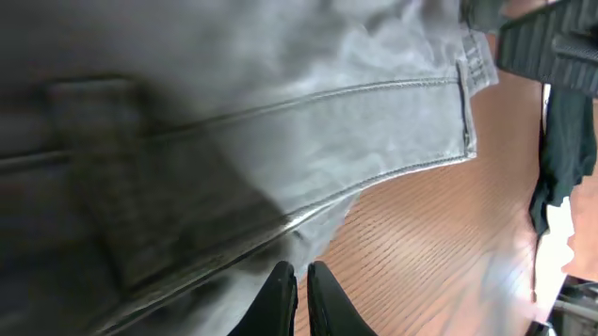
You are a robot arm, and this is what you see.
(1) Give me the depth of the grey cloth @ (234, 140).
Solution: 0.08 m.
(2) Guess how far point (329, 13) is from the lens.
Solution: I'd estimate 0.09 m.
(3) Point (105, 289) — depth?
Solution: About 0.06 m from the camera.
